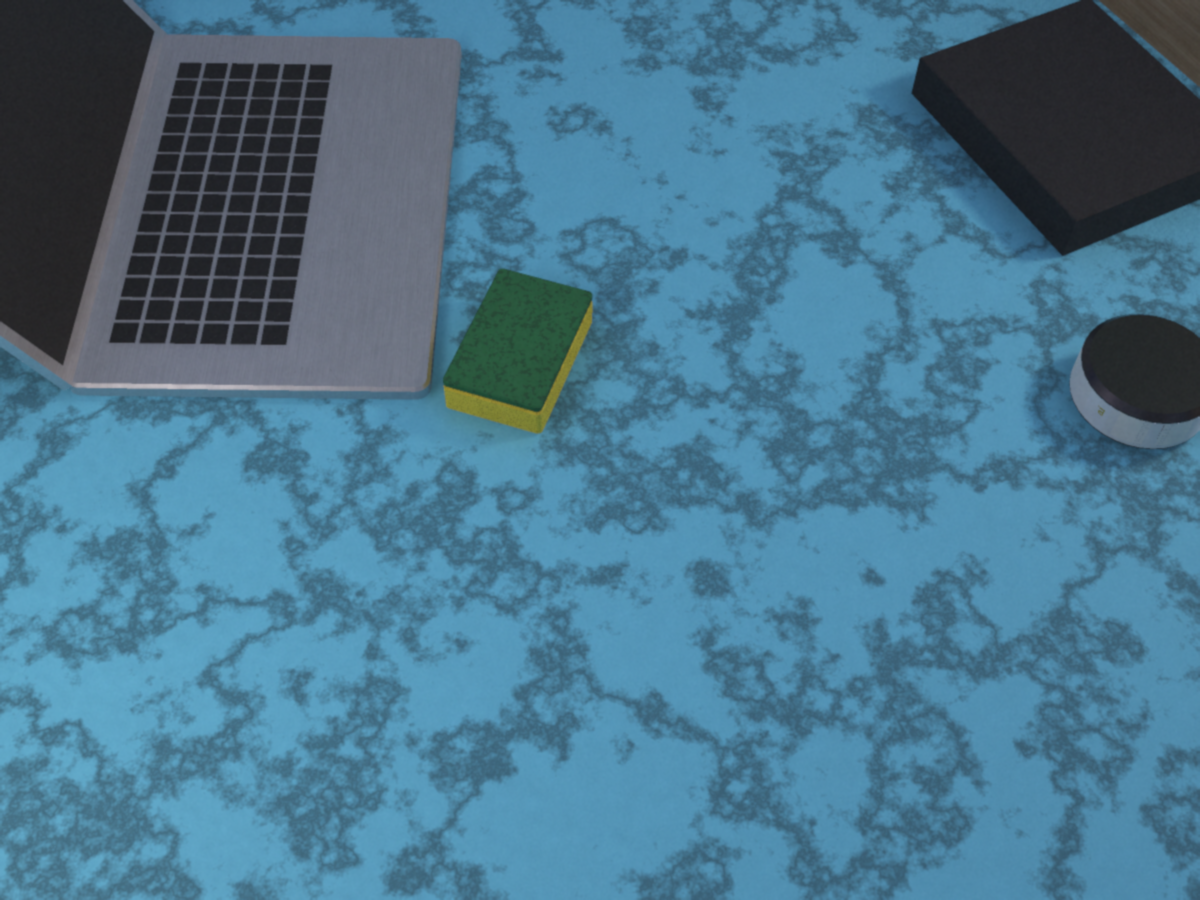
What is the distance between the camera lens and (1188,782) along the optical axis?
0.789 meters

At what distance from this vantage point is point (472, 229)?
101.3cm

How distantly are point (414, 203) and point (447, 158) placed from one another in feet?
0.157

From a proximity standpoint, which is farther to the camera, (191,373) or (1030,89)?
(1030,89)

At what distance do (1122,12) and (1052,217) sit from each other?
52.3 cm

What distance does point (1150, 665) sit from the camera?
82.9cm

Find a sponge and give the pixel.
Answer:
(518, 350)

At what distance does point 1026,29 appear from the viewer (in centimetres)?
108.7

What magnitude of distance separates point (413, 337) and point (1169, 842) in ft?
1.718

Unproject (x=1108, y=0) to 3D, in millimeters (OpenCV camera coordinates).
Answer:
(484, -428, 1421)

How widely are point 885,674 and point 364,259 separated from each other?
429mm

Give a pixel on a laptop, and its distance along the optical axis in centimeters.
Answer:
(220,206), 100.5 centimeters

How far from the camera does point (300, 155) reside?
3.398 feet

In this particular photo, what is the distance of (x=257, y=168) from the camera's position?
1.026 metres

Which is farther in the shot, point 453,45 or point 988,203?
point 453,45

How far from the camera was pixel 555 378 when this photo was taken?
0.908m

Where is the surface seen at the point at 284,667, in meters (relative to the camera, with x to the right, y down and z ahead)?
(-0.174, 0.120, 0.822)

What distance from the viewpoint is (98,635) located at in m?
0.832

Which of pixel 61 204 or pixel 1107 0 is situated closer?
pixel 61 204
